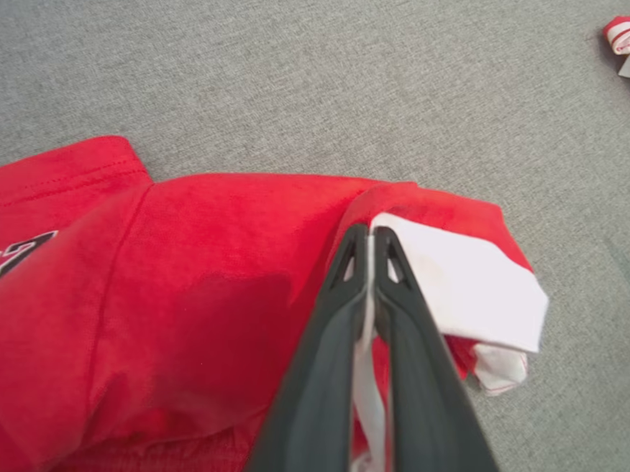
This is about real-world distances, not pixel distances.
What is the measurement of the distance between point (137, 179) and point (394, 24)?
15.9 cm

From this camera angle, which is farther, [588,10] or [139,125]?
[588,10]

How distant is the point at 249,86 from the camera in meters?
0.173

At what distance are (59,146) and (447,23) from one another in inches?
8.38

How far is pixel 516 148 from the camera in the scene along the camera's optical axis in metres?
0.192

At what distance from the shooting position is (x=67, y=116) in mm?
158

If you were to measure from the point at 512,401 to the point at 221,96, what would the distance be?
8.26 inches

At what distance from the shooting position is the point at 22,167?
15.2cm

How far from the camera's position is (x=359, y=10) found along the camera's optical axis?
0.626ft

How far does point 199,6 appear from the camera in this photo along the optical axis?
17.7 centimetres

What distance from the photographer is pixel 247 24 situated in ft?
0.587

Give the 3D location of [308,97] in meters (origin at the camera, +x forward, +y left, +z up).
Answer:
(0.176, 0.003, 0.070)

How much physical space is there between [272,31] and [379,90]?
0.063m

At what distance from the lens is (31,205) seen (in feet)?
0.491

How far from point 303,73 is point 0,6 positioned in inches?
5.60

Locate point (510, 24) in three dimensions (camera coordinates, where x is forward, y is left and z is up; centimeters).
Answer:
(20.8, -12.8, 13.9)

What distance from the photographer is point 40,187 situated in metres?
0.151

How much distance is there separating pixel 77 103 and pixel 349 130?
0.399 ft

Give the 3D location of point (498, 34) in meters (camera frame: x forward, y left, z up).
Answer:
(0.204, -0.117, 0.129)
